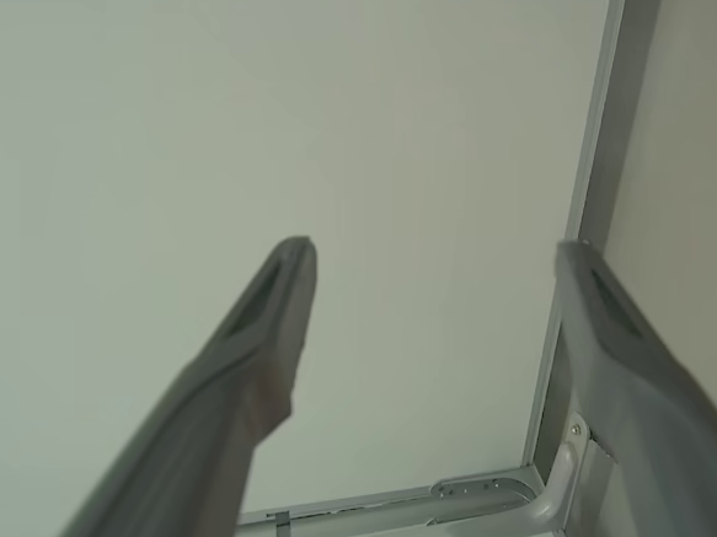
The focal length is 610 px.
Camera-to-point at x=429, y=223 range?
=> around 0.801 m
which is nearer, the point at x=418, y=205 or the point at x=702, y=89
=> the point at x=702, y=89
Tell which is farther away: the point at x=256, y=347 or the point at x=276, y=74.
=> the point at x=276, y=74
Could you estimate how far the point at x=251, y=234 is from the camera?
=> around 0.777 m
